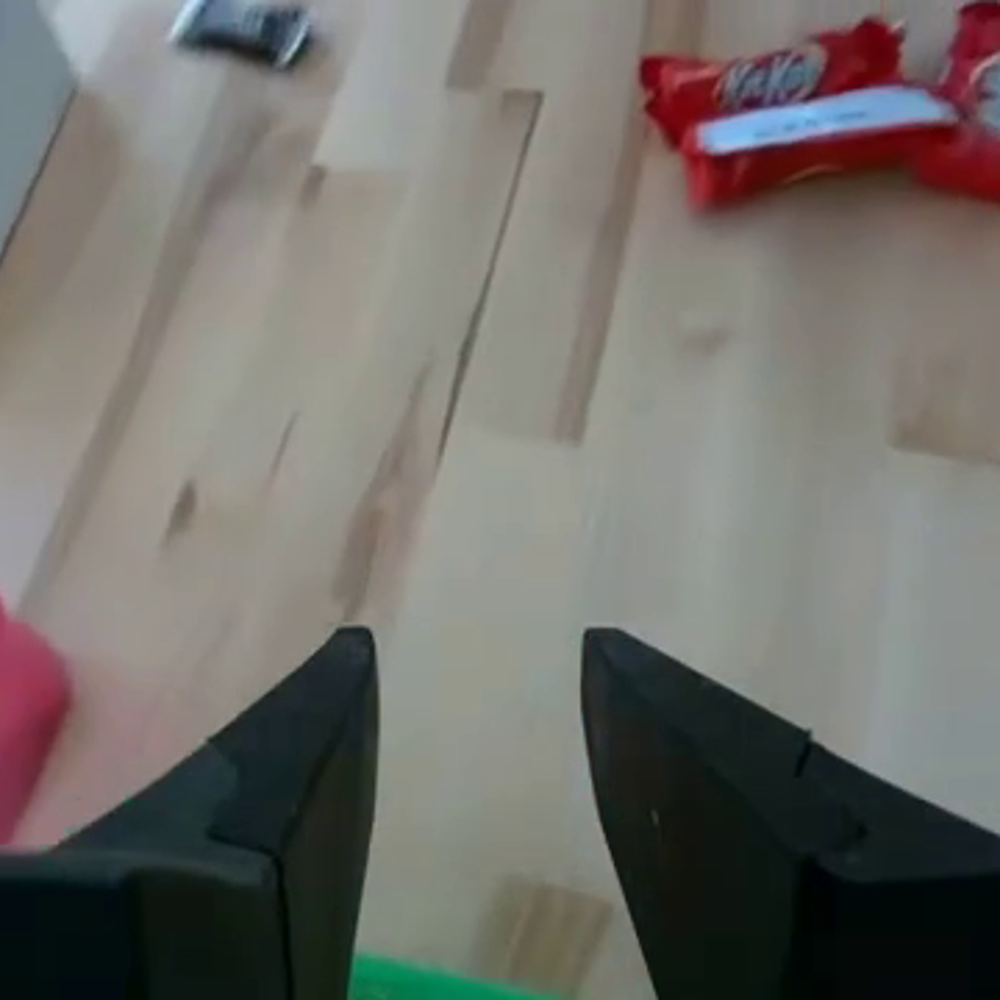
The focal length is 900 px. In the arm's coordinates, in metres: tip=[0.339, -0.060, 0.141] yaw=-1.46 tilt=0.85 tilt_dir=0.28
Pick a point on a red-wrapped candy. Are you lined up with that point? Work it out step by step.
Red-wrapped candy: at (698, 87)
Where the gripper would land if it went straight down: (542, 838)
Offset right in the picture ≈ 0.070 m
Offset up in the picture ≈ 0.235 m
Picture right, in the arm's axes = (cos(yaw), sin(yaw)) = (cos(-1.46), sin(-1.46)) = (0.111, -0.994)
Picture up, in the arm's axes = (-sin(yaw), cos(yaw)) = (0.994, 0.111)
Move = offset right × picture right + offset up × picture up = 0.070 × (0.111, -0.994) + 0.235 × (0.994, 0.111) = (0.241, -0.043) m
Goal = tip + move = (0.339, -0.060) + (0.241, -0.043) = (0.580, -0.103) m
Length of the move = √(0.241² + (-0.043)²) = 0.245 m
Lined up (within 0.02 m)? 0.245 ≥ 0.02, so no
